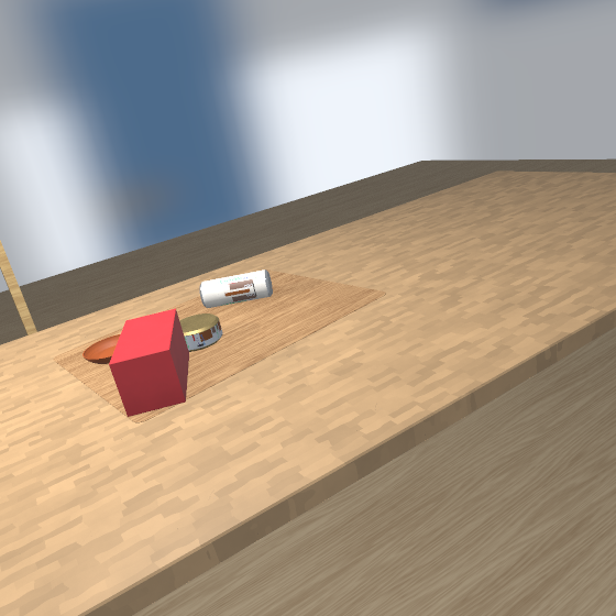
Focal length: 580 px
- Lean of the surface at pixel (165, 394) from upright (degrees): 0
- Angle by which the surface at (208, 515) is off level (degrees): 0
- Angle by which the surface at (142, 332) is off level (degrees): 0
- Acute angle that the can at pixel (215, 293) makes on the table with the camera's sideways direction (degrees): 0
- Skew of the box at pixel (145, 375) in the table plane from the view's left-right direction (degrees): 81
